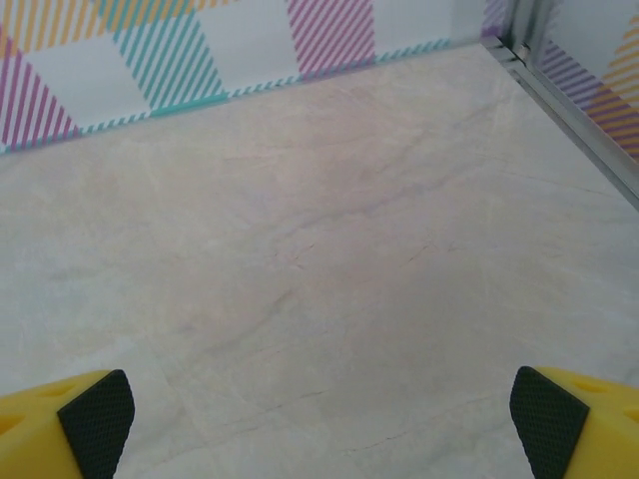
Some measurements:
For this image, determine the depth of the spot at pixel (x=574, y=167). 28.7 cm
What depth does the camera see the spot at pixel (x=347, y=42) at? 40.9 cm
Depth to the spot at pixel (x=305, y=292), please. 26.2 cm
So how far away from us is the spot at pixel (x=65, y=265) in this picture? 30.8 cm
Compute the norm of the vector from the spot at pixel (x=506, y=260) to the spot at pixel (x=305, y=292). 13.3 cm
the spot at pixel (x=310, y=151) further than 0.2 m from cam yes
